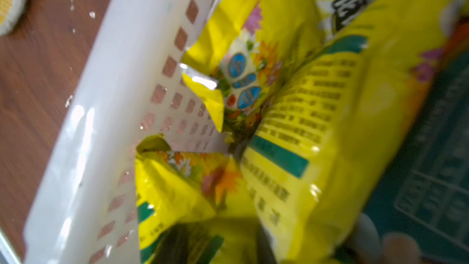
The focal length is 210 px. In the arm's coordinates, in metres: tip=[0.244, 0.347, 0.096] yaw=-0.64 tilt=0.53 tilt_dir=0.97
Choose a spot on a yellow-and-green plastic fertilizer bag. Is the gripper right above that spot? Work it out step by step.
Yellow-and-green plastic fertilizer bag: at (171, 201)
Where the gripper would land: (218, 191)
Error right in the image ≈ -0.017 m
Error up in the image ≈ 0.024 m, ignoring height (the point only appears below the landing spot because of the viewpoint)
Image right, in the arm's axes = (cos(yaw), sin(yaw)) = (cos(-0.64), sin(-0.64)) = (0.802, -0.597)
Image up, in the arm's axes = (-sin(yaw), cos(yaw)) = (0.597, 0.802)
Move = error right · image right + error up · image up = -0.017 · (0.802, -0.597) + 0.024 · (0.597, 0.802) = (0.001, 0.029) m
Target = tip + move = (0.244, 0.347) + (0.001, 0.029) = (0.245, 0.376) m
Distance to move = √(0.001² + 0.029²) = 0.029 m
Lined up (within 0.02 m)? 0.029 ≥ 0.02, so no
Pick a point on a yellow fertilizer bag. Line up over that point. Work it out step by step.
Yellow fertilizer bag: at (263, 21)
Where the gripper would land: (218, 191)
Error right in the image ≈ 0.016 m
Error up in the image ≈ 0.087 m
Image right, in the arm's axes = (cos(yaw), sin(yaw)) = (cos(-0.64), sin(-0.64)) = (0.802, -0.597)
Image up, in the arm's axes = (-sin(yaw), cos(yaw)) = (0.597, 0.802)
Move = error right · image right + error up · image up = 0.016 · (0.802, -0.597) + 0.087 · (0.597, 0.802) = (0.065, 0.060) m
Target = tip + move = (0.244, 0.347) + (0.065, 0.060) = (0.309, 0.407) m
Distance to move = √(0.065² + 0.060²) = 0.088 m
Lined up already (within 0.02 m)? 0.088 ≥ 0.02, so no
